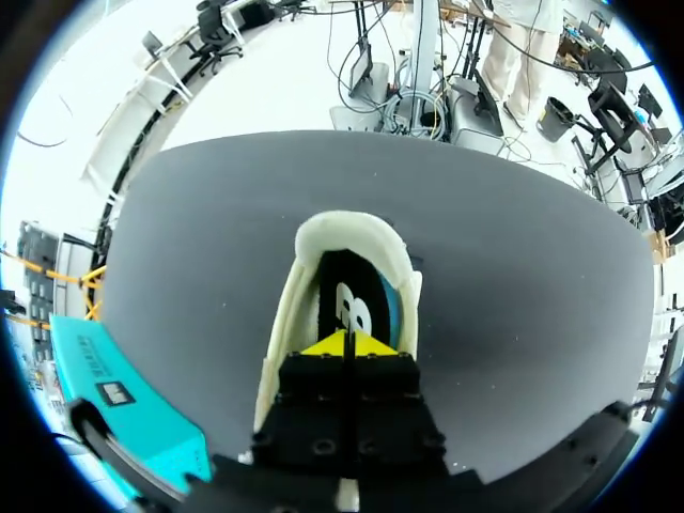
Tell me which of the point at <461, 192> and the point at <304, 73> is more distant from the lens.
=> the point at <304, 73>
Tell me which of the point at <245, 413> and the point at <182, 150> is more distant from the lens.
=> the point at <182, 150>
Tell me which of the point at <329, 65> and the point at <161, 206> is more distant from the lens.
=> the point at <329, 65>
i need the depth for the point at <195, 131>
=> around 147.6 centimeters
